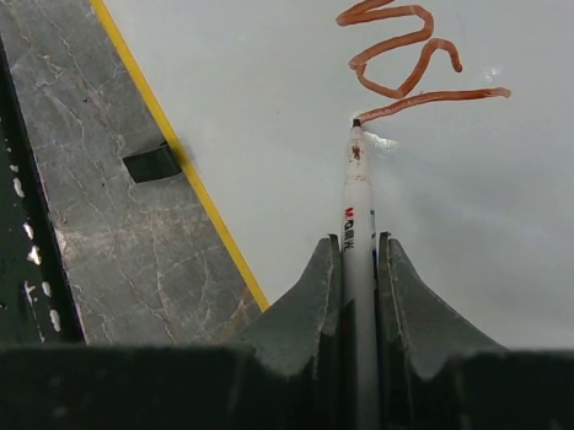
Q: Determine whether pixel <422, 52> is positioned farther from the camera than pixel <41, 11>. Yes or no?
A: no
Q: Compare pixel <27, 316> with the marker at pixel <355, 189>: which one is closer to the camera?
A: the marker at pixel <355, 189>
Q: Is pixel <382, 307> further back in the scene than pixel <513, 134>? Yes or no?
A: no
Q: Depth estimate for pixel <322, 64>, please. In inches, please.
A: 7.1 inches
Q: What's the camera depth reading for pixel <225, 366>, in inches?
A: 1.4 inches
